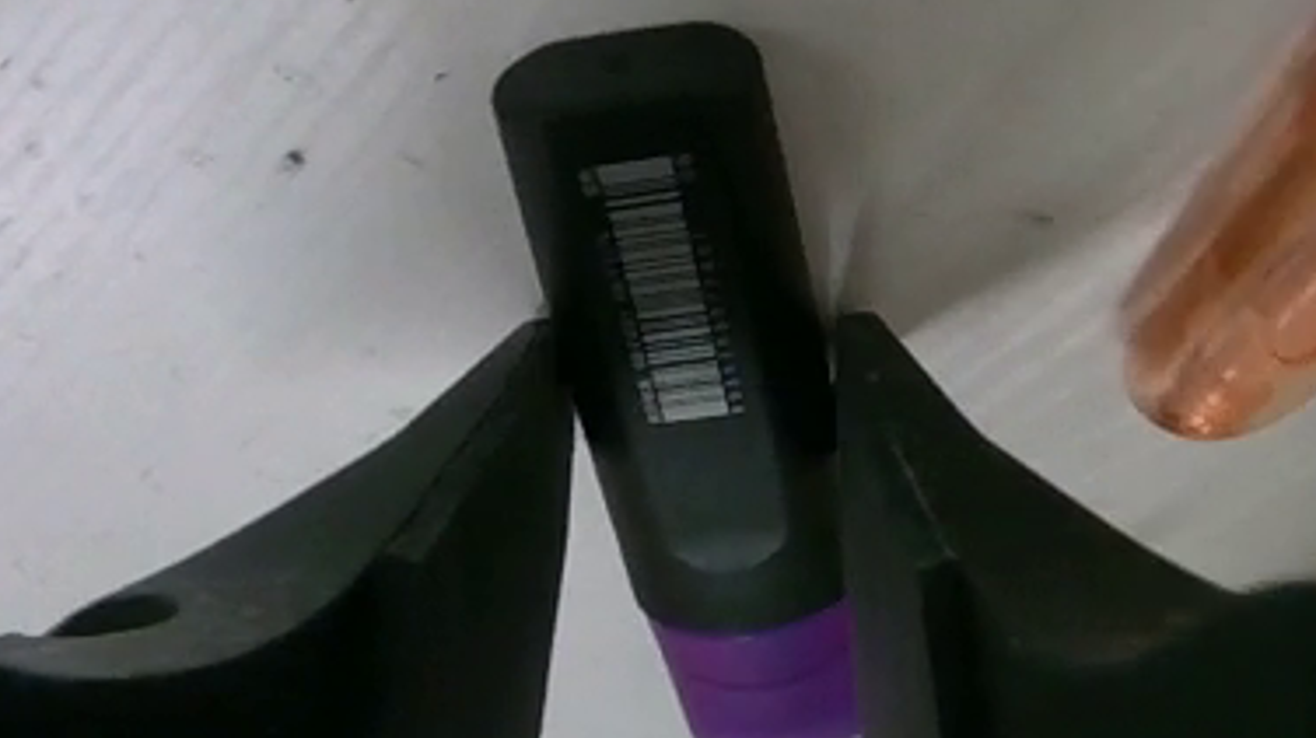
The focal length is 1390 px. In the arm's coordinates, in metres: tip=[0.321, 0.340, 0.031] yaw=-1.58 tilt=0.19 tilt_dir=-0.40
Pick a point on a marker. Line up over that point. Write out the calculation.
Marker: pixel (677, 285)
Spot straight below the gripper: (704, 349)
Error right in the picture ≈ -0.002 m
Error up in the picture ≈ 0.019 m
Picture right, in the arm's axes = (cos(yaw), sin(yaw)) = (cos(-1.58), sin(-1.58)) = (-0.009, -1.000)
Picture up, in the arm's axes = (-sin(yaw), cos(yaw)) = (1.000, -0.009)
Move = error right * picture right + error up * picture up = -0.002 * (-0.009, -1.000) + 0.019 * (1.000, -0.009) = (0.019, 0.002) m
New position = tip + move = (0.321, 0.340) + (0.019, 0.002) = (0.340, 0.342) m
Distance to move = sqrt(0.019^2 + 0.002^2) = 0.019 m
Lined up before the move (within 0.02 m)? 0.019 < 0.02, so yes
